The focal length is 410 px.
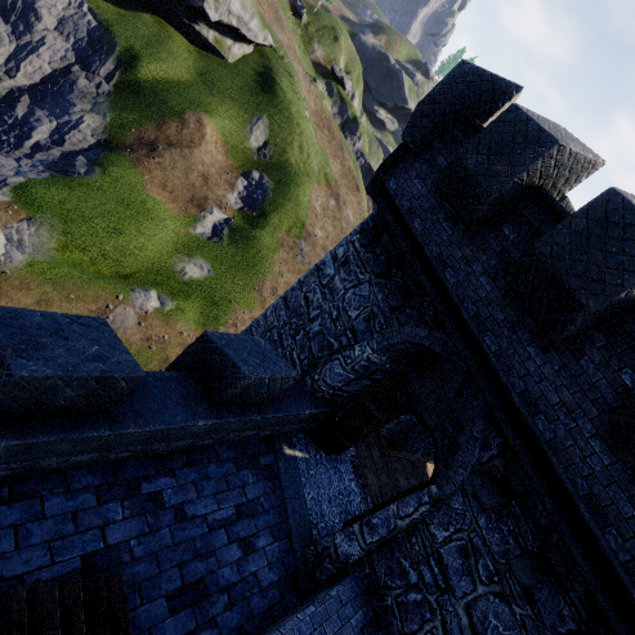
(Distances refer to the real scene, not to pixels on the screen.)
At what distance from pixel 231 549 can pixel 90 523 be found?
2.24 metres

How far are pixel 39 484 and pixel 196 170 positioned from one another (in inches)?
1265

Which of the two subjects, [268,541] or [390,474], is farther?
[390,474]

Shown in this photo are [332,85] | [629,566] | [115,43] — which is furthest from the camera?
[332,85]

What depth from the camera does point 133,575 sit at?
5.58 m

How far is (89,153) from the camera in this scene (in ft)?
97.0

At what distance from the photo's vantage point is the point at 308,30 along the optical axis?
2430 inches

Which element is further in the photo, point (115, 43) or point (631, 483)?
point (115, 43)

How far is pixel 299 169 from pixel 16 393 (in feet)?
132

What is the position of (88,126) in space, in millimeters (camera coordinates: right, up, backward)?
(-16466, 13783, -31272)

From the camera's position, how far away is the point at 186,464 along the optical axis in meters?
7.17

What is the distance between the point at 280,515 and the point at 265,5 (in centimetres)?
6011

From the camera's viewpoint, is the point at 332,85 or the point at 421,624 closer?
the point at 421,624

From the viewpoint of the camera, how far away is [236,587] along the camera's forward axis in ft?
21.2

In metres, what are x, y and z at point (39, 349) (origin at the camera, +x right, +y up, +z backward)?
(-2.93, -0.35, -4.57)

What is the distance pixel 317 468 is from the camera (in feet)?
30.8

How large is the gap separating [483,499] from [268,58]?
49.6m

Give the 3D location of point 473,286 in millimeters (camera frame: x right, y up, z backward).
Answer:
(2662, 523, -6848)

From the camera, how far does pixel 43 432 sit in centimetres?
491

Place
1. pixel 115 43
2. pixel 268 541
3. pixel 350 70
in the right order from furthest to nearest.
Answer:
1. pixel 350 70
2. pixel 115 43
3. pixel 268 541

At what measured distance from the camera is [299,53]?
5428 centimetres

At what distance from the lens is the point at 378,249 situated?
9416 millimetres

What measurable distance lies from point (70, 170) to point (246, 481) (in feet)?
88.1
